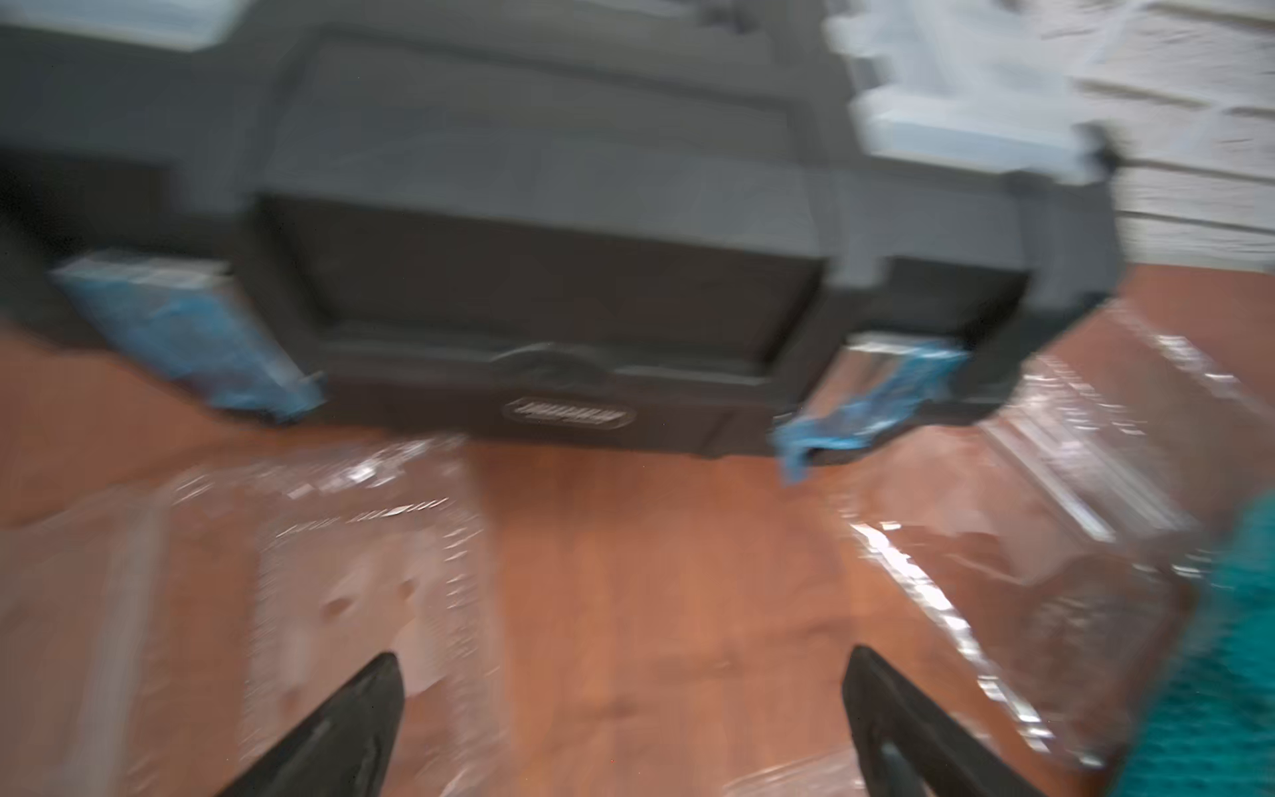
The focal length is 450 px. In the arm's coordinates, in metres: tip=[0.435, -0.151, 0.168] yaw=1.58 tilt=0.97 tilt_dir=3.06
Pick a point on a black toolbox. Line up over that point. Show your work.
Black toolbox: at (538, 242)
Going straight down, the gripper lands at: (594, 659)
Offset right in the image ~ -0.029 m
Offset up in the image ~ 0.098 m
Image right, in the arm's axes = (cos(yaw), sin(yaw)) = (cos(1.58), sin(1.58)) = (-0.009, 1.000)
Image up, in the arm's axes = (-sin(yaw), cos(yaw)) = (-1.000, -0.009)
Move = offset right * image right + offset up * image up = -0.029 * (-0.009, 1.000) + 0.098 * (-1.000, -0.009) = (-0.098, -0.030) m
Target = tip + move = (0.435, -0.151) + (-0.098, -0.030) = (0.337, -0.181) m
Length of the move = sqrt((-0.098)**2 + (-0.030)**2) = 0.102 m
Lined up before the move (within 0.02 m)? 0.102 >= 0.02, so no
